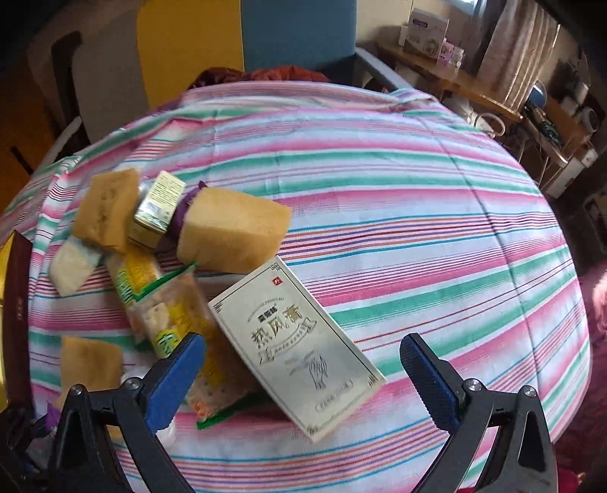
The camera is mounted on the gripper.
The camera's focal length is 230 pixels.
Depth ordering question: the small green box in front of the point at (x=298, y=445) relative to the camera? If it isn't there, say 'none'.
no
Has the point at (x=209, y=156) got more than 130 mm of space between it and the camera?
yes
